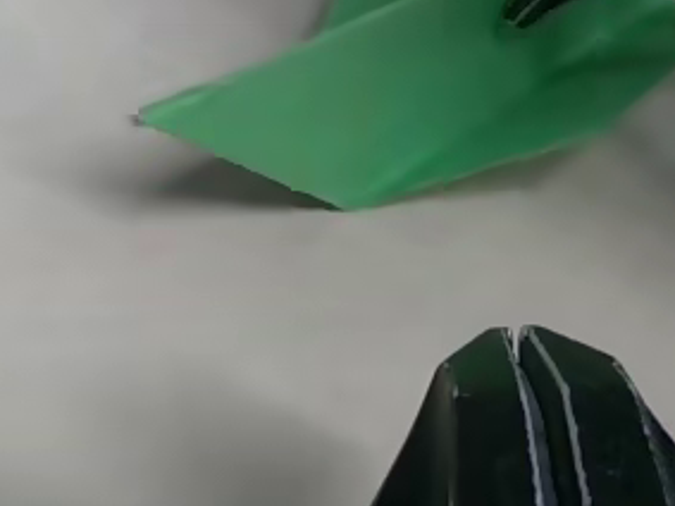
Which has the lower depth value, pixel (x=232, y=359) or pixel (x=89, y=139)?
pixel (x=232, y=359)
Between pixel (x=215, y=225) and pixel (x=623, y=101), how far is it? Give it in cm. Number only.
9.2
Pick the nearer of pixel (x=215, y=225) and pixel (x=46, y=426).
pixel (x=46, y=426)
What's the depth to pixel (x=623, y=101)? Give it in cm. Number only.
19.9
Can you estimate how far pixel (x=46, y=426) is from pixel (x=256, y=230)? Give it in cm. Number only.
4.9
